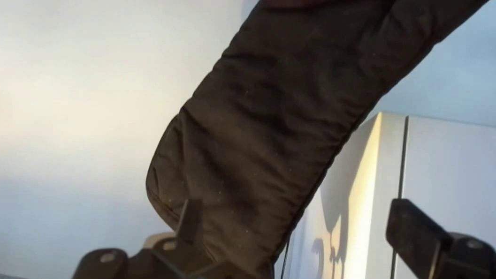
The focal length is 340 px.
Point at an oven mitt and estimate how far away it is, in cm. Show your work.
Pixel: (258, 131)
Opposite edges: (232, 38), (353, 131)
Span in the image = sqrt((353 - 232)**2 + (131 - 38)**2) = 153 px
True span ~ 12.3 cm
Distance = focal length * true span / span in the image = 340 * 12.3 / 153 = 27.3 cm
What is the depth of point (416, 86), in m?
0.543
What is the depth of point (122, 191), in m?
0.585
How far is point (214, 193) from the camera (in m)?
0.281
